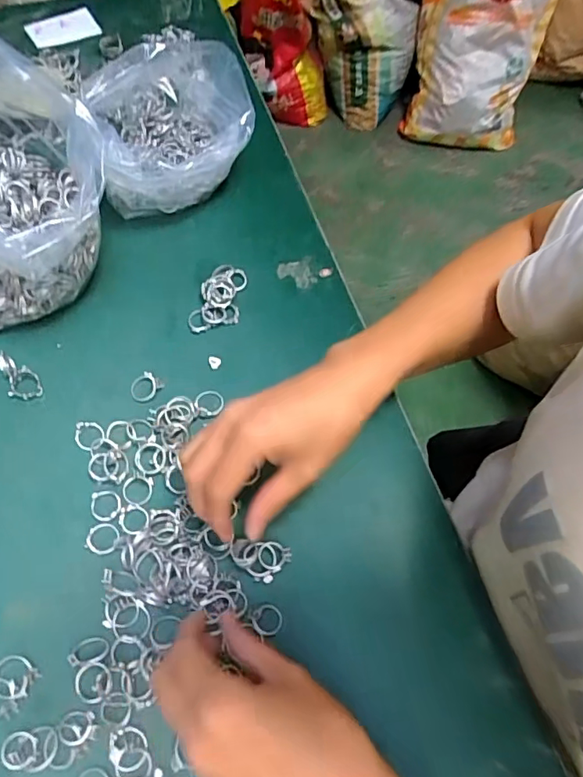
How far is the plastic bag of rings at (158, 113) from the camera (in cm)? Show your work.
Edge pixels: (168, 31), (168, 214)
Physical size ~ 16.6 cm
Size in pixels = 214 - 31 = 183 px
Focal length ~ 510 px
Distance from the camera = focal length * physical size / size in pixels = 510 * 16.6 / 183 = 46.3 cm
